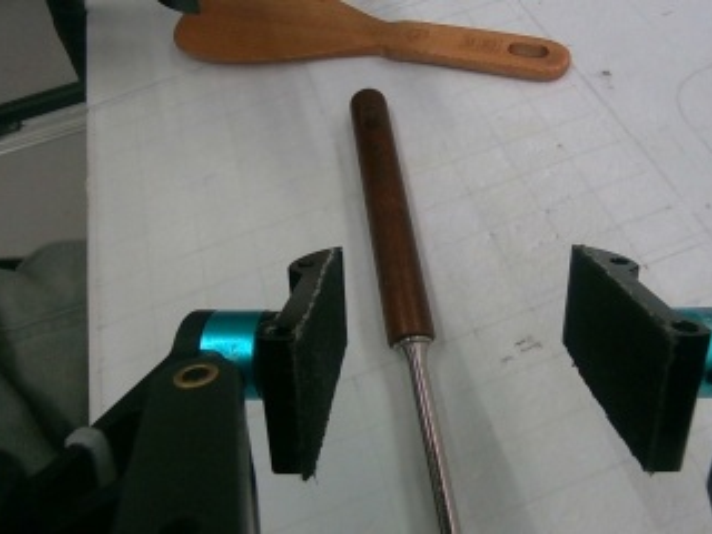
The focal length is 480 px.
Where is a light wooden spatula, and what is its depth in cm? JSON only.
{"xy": [241, 30], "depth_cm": 27.2}
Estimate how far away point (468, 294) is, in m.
0.186
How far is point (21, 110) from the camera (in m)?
1.236
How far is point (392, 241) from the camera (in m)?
0.185
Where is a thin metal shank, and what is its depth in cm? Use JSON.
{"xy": [412, 345], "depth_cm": 17.0}
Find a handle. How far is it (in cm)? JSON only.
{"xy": [406, 305], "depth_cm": 17.1}
